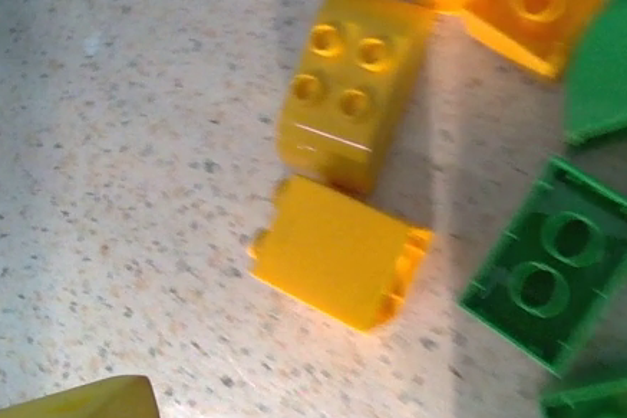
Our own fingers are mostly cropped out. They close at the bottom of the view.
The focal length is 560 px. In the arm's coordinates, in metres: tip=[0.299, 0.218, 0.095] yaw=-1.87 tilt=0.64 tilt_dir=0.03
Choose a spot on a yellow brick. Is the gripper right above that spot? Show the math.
Yellow brick: pixel (339, 252)
Spot straight below the gripper: (460, 344)
Gap right in the picture: about -0.027 m
Gap up in the picture: about 0.027 m
Picture right, in the arm's axes = (cos(yaw), sin(yaw)) = (cos(-1.87), sin(-1.87)) = (-0.295, -0.956)
Picture up, in the arm's axes = (-sin(yaw), cos(yaw)) = (0.956, -0.295)
Move = gap right * picture right + gap up * picture up = -0.027 * (-0.295, -0.956) + 0.027 * (0.956, -0.295) = (0.034, 0.018) m
Goal = tip + move = (0.299, 0.218) + (0.034, 0.018) = (0.333, 0.236) m
Distance to move = sqrt(0.034^2 + 0.018^2) = 0.038 m
Lined up (within 0.02 m)? 0.038 >= 0.02, so no
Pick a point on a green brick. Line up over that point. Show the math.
Green brick: pixel (561, 262)
Spot straight below the gripper: (460, 344)
Gap right in the picture: about 0.030 m
Gap up in the picture: about 0.024 m
Picture right, in the arm's axes = (cos(yaw), sin(yaw)) = (cos(-1.87), sin(-1.87)) = (-0.295, -0.956)
Picture up, in the arm's axes = (-sin(yaw), cos(yaw)) = (0.956, -0.295)
Move = gap right * picture right + gap up * picture up = 0.030 * (-0.295, -0.956) + 0.024 * (0.956, -0.295) = (0.014, -0.036) m
Goal = tip + move = (0.299, 0.218) + (0.014, -0.036) = (0.313, 0.182) m
Distance to move = sqrt(0.014^2 + (-0.036)^2) = 0.039 m
Lined up already (within 0.02 m)? 0.039 >= 0.02, so no
